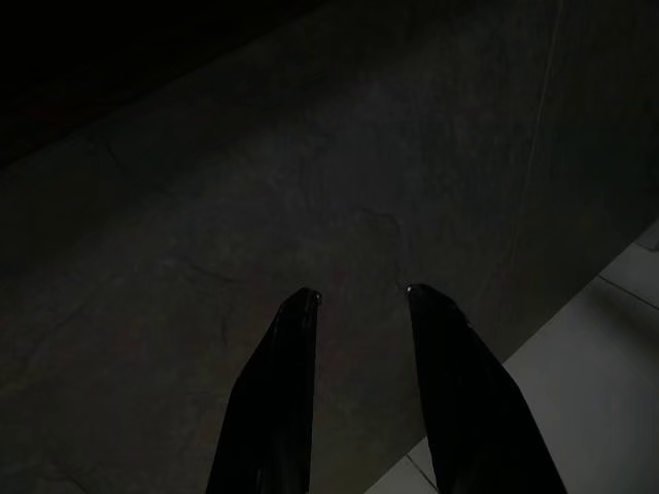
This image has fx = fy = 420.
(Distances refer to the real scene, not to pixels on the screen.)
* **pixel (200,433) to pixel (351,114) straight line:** 24.9 cm
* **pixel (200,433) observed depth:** 30.5 cm
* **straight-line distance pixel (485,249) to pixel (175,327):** 31.7 cm
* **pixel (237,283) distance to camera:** 24.6 cm
